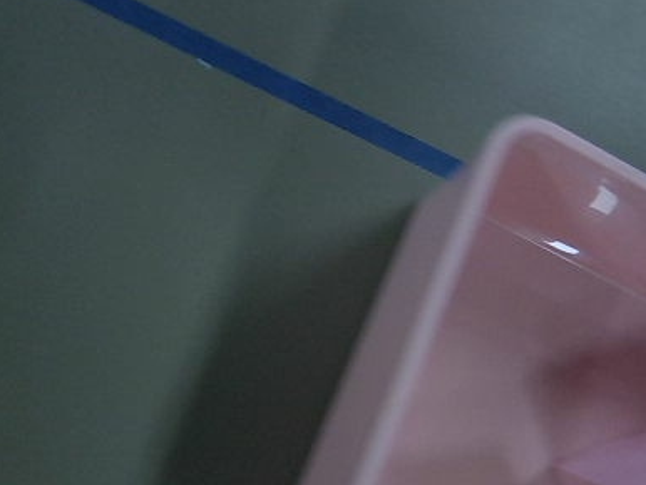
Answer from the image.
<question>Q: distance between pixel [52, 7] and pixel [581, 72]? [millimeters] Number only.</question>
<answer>229</answer>
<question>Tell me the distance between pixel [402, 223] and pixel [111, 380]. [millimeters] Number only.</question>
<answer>138</answer>
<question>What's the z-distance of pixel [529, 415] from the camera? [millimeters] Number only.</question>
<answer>334</answer>
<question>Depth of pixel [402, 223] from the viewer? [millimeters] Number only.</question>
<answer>332</answer>
